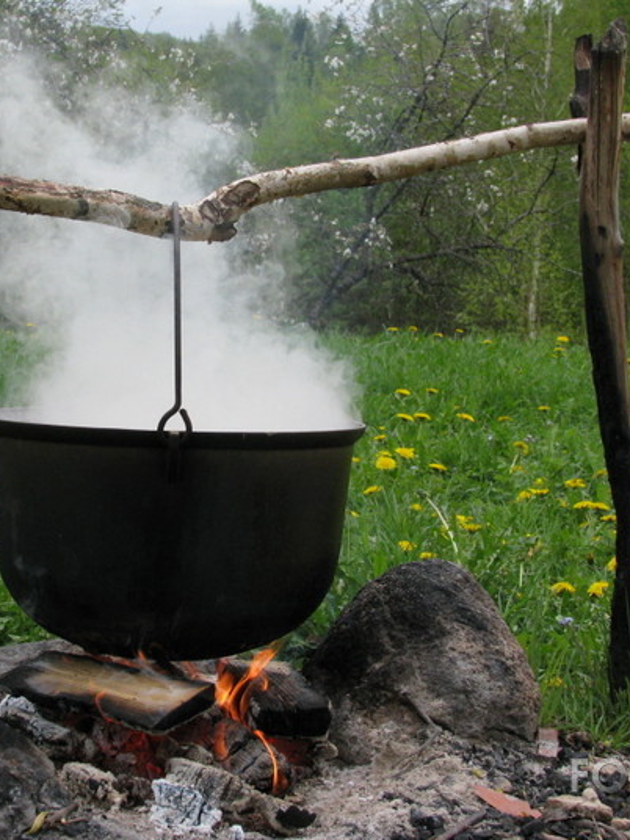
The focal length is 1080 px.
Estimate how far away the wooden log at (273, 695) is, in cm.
227.1
